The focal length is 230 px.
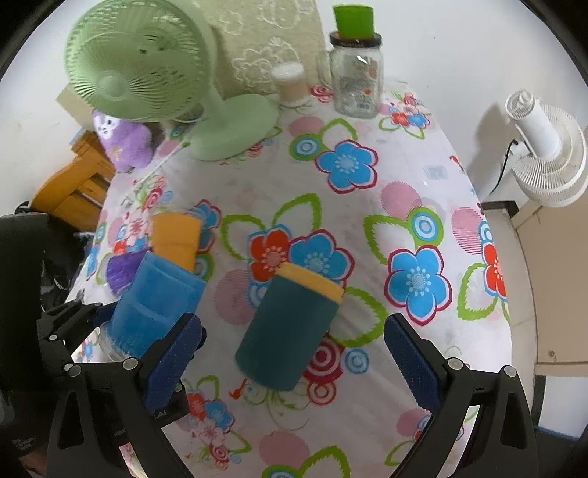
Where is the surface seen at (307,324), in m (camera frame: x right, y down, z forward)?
(0.012, 0.058, 0.176)

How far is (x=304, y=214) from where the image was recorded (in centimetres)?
26.8

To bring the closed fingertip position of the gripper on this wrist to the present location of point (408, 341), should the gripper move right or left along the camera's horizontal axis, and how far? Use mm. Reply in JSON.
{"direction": "right", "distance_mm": 49}

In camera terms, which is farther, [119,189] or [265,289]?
[119,189]

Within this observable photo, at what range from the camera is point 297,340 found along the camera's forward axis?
17.4 cm

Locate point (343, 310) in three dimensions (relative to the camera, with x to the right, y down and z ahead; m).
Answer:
(0.052, 0.060, 0.221)

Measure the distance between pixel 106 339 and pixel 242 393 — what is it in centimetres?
15.8

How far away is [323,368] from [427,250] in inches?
6.68

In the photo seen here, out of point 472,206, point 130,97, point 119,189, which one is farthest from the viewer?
point 119,189

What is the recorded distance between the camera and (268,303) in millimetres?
189

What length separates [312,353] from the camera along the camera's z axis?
184 millimetres

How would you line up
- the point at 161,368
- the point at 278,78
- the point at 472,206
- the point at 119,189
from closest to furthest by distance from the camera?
the point at 161,368, the point at 472,206, the point at 278,78, the point at 119,189

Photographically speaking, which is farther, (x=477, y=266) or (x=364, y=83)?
(x=364, y=83)

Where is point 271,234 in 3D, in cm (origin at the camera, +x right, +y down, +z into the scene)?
(-2.5, -2.0, 26.8)

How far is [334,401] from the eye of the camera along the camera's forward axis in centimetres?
19.1

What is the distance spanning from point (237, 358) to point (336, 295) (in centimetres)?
10.5

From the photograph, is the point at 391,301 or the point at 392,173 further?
the point at 392,173

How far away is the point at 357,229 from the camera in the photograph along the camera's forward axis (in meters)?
0.25

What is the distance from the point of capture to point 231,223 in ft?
0.94

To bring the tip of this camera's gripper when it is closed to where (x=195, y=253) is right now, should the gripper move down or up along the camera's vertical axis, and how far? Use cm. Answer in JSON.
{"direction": "up", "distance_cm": 3.5}

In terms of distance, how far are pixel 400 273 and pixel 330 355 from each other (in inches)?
4.39

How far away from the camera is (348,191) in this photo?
0.873ft

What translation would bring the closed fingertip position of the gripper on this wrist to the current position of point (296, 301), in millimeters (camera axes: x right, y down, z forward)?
(2, 4, 50)

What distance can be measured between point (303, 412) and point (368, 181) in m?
0.28

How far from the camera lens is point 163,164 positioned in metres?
0.38

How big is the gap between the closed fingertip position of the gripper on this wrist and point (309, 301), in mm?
51

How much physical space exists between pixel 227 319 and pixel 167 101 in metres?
0.27
